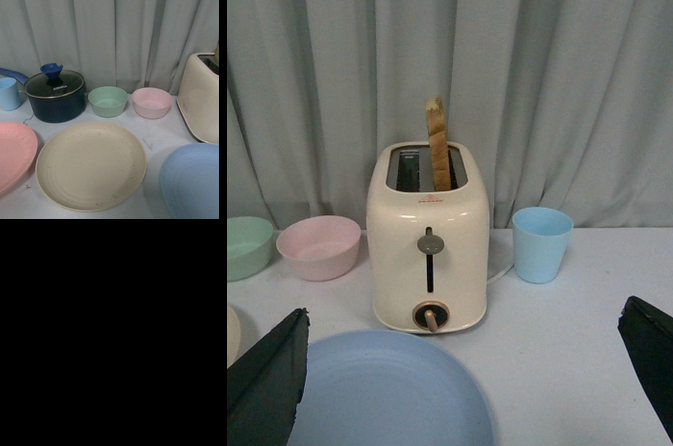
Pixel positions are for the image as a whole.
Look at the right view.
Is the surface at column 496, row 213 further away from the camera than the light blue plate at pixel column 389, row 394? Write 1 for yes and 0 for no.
1

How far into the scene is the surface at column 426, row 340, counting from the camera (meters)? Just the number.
0.402

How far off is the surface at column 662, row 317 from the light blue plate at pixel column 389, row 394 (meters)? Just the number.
0.331

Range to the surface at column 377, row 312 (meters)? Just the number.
0.432

